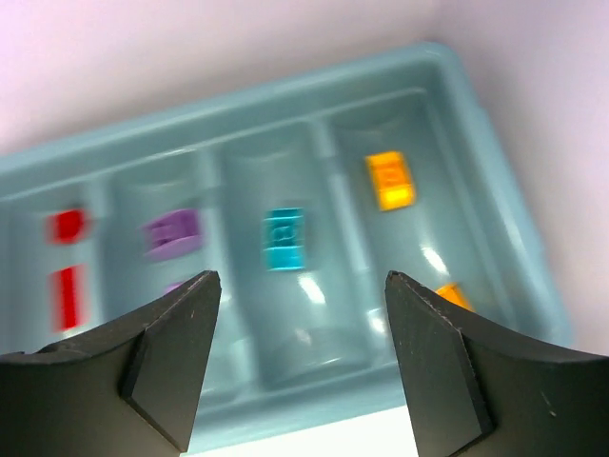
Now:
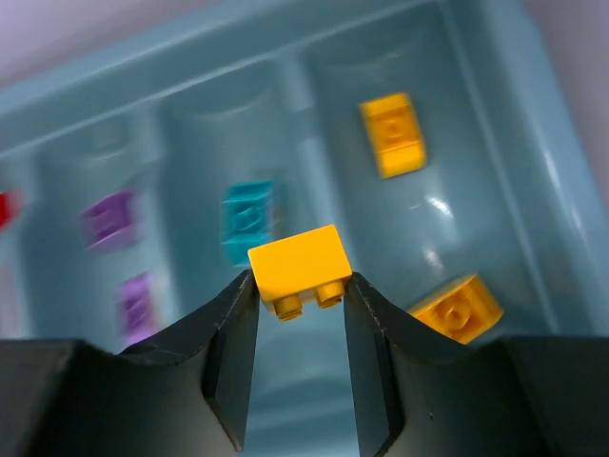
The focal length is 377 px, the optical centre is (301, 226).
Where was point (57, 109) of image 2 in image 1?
[140, 145]
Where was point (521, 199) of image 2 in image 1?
[483, 223]
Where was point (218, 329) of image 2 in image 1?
on the gripper
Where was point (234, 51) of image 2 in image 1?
[280, 114]
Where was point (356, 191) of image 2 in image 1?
[364, 219]
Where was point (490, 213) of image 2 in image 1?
[462, 236]
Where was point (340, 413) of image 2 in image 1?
[357, 378]
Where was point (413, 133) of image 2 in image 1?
[405, 179]
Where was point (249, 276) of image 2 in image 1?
on the gripper
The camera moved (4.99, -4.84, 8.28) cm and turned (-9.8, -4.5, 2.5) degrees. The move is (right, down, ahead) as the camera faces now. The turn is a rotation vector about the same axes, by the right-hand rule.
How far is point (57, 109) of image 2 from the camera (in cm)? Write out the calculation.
Match in image 1: (140, 145)
Lens distortion: small
Corrected for the turn = (140, 145) rotated by (9.8, 4.5, -2.5) degrees = (162, 85)
Disparity in x = 162 - 57 = 105 px
Pixels from centre = 162 - 301 = -139 px
Depth = (focal length * move right - pixels from centre * move ahead) / disparity = (377 * 4.99 - (-139) * 8.28) / 105 = (1881.23 - (-1150.92)) / 105 = 3032.15 / 105 = 28.9 cm
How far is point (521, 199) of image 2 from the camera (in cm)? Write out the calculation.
Match in image 1: (483, 223)
Lens distortion: small
Corrected for the turn = (483, 223) rotated by (9.8, 4.5, -2.5) degrees = (523, 147)
Disparity in y = 147 - 199 = -52 px
Pixels from centre = 147 - 226 = -79 px
Depth = (focal length * move down - pixels from centre * move ahead) / disparity = (377 * (-4.84) - (-79) * 8.28) / (-52) = (-1824.68 - (-654.12)) / (-52) = -1170.56 / (-52) = 22.5 cm
